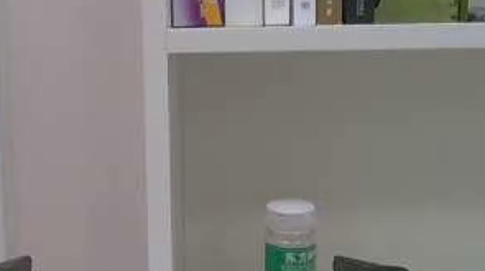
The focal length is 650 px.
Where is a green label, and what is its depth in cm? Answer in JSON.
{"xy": [285, 263], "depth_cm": 50.4}
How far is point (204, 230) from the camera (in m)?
0.733
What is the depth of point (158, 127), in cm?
47.9
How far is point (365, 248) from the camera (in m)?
0.720
